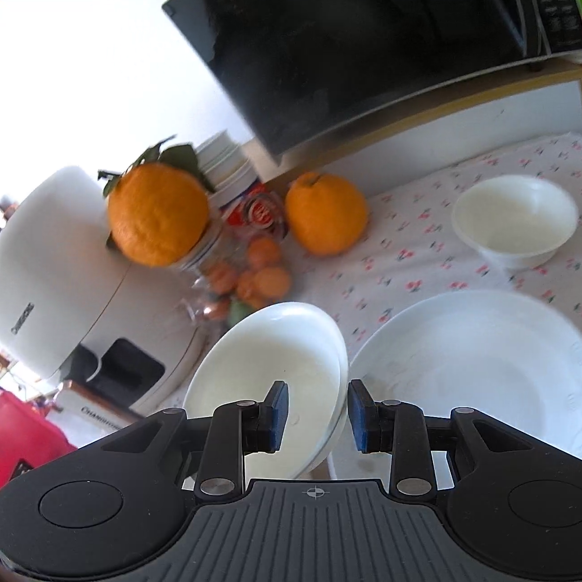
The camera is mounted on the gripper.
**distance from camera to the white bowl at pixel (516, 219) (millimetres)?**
284 millimetres

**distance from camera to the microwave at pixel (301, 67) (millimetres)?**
291 millimetres

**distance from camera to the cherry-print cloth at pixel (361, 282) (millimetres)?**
349 millimetres

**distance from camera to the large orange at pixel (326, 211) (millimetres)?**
345 millimetres

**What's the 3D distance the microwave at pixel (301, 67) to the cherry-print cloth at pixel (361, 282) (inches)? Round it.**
10 inches

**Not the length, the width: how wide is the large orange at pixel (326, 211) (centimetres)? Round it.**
10 centimetres

